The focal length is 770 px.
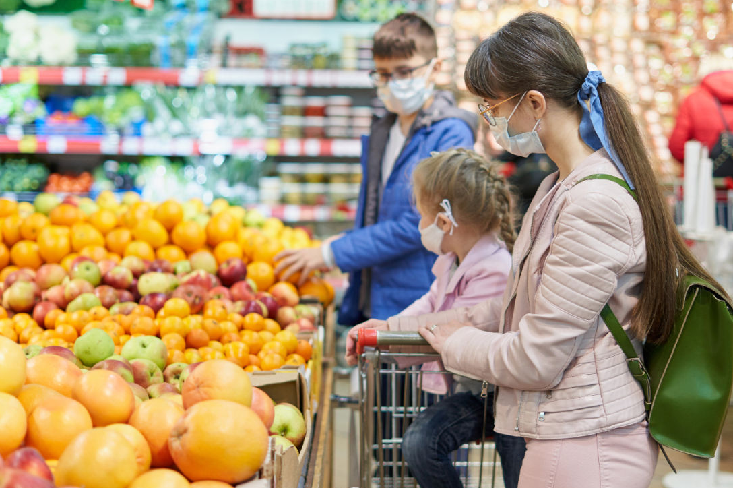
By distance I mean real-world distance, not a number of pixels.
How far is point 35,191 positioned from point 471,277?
4.31 metres

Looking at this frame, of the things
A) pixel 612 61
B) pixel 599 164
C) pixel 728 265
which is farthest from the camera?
pixel 612 61

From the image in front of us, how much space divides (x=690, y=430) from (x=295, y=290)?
1.72m

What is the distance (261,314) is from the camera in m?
2.63

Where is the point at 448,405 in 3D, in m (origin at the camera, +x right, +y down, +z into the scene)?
(0.22, 0.43, 2.08)

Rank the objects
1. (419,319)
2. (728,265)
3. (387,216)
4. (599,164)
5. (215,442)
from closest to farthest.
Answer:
(215,442), (599,164), (419,319), (387,216), (728,265)

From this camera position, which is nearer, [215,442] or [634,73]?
[215,442]

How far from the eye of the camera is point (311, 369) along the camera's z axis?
227 cm

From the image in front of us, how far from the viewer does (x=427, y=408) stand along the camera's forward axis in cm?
211

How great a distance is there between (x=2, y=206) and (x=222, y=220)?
3.10 feet

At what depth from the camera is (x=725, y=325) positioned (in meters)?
1.50

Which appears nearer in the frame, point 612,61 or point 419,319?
point 419,319

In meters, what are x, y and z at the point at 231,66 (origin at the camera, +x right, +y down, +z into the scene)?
(-0.91, -1.20, 5.23)

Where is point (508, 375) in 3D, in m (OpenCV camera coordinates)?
(0.28, 0.26, 1.53)

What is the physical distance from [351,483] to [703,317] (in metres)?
1.21

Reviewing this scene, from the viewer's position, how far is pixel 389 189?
293cm

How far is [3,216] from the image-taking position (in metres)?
3.20

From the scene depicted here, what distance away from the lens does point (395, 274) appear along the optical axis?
2902 mm

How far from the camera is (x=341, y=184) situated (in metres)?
5.41

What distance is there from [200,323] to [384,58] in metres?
1.14

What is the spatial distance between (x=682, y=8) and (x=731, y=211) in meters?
2.49

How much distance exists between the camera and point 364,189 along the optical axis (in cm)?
312

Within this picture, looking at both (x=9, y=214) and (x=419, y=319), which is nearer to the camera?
(x=419, y=319)
